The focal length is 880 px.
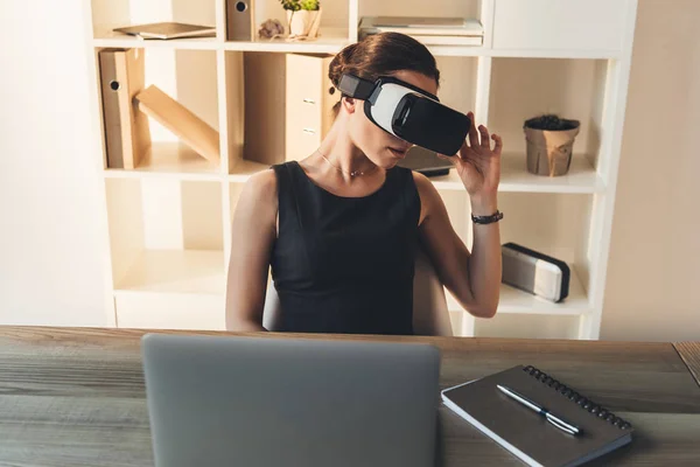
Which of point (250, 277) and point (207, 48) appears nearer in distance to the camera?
point (250, 277)

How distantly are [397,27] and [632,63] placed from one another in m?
0.82

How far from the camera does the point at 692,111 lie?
2.76 m

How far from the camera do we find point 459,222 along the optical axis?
2855 mm

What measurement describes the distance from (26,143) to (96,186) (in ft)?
1.08

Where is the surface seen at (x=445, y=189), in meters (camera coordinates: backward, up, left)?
(-2.72, 0.13, -0.29)

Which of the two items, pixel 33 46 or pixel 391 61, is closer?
pixel 391 61

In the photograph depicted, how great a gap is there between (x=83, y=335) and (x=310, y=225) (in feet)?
1.53

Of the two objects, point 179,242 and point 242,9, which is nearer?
point 242,9

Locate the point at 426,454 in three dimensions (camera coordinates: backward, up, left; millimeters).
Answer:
(-983, -247, -85)

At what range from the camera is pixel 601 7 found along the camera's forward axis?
229 cm

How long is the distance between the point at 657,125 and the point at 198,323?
5.11ft

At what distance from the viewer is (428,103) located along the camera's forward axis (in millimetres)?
1412

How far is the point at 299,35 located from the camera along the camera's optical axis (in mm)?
2393

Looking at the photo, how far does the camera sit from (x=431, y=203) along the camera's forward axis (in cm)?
178

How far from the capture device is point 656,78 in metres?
2.73

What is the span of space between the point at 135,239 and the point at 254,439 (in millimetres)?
1951

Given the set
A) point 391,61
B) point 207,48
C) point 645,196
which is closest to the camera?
point 391,61

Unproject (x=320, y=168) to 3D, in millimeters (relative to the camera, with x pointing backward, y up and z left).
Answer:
(-1737, 128, 59)

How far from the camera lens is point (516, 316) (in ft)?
9.70

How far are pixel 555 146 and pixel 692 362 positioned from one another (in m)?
1.14

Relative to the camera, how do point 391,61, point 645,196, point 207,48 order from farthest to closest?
point 645,196
point 207,48
point 391,61

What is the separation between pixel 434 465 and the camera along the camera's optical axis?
106cm
